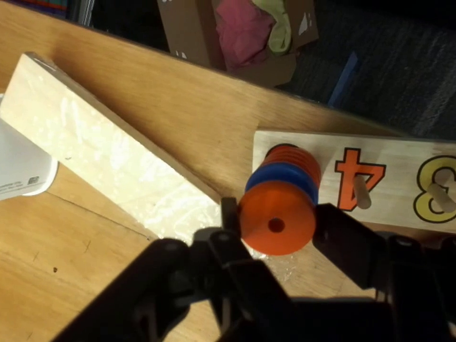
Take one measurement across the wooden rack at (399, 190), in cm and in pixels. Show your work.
Actual size ≈ 5.4 cm
Edge pixels: (381, 223), (388, 138)
Apparent size = √((388 − 381)² + (223 − 138)²) = 85 px
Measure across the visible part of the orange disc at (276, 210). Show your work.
Actual size ≈ 3.5 cm
Edge pixels: (274, 181), (280, 254)
Apparent size = √((280 − 274)² + (254 − 181)²) = 73 px
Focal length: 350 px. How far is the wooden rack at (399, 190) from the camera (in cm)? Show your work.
Depth = focal length × actual size / apparent size = 350 × 5.4 / 85 = 22.2 cm
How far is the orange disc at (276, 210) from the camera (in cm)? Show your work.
Depth = focal length × actual size / apparent size = 350 × 3.5 / 73 = 16.8 cm
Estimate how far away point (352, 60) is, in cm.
97.4
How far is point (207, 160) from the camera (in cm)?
25.2
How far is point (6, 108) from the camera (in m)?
0.246
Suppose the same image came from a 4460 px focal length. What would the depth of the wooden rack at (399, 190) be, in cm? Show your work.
Depth = focal length × actual size / apparent size = 4460 × 5.4 / 85 = 283.3 cm
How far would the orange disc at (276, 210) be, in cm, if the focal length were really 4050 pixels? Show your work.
Depth = focal length × actual size / apparent size = 4050 × 3.5 / 73 = 194.2 cm
